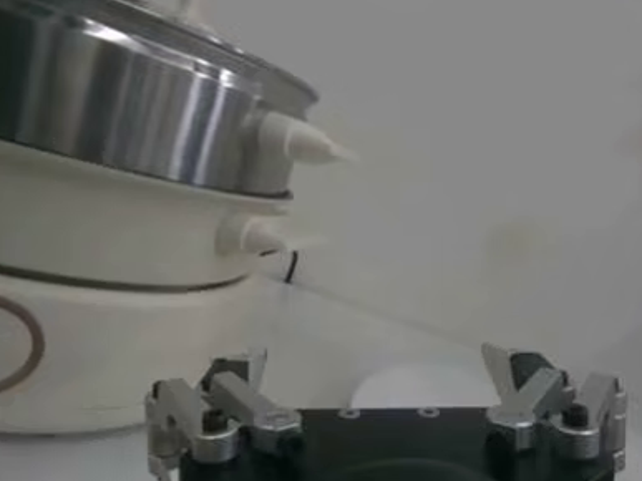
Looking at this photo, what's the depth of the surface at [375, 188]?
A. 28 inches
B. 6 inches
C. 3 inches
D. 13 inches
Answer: A
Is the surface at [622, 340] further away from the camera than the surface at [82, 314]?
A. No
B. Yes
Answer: B
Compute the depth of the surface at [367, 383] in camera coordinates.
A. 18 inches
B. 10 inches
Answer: A
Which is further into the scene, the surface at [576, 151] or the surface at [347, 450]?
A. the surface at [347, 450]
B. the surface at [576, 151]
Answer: B
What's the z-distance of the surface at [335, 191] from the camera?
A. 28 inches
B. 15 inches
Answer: A
